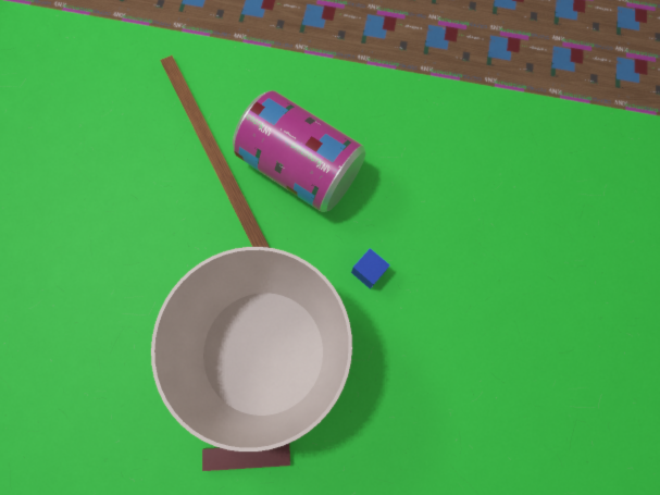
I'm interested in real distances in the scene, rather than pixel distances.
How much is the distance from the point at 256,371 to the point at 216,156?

22.0cm

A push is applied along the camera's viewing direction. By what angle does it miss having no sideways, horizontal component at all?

16 degrees

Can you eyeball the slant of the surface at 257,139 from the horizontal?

40 degrees

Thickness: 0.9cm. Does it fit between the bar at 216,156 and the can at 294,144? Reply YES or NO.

YES

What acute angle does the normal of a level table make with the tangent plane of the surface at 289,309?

90 degrees

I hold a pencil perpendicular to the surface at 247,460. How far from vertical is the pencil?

0 degrees

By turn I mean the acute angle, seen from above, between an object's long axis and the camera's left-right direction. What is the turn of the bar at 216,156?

62 degrees

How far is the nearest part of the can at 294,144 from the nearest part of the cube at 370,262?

5.4cm

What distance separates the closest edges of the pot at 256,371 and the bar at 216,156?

2.9cm

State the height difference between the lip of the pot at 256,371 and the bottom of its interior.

9.6cm

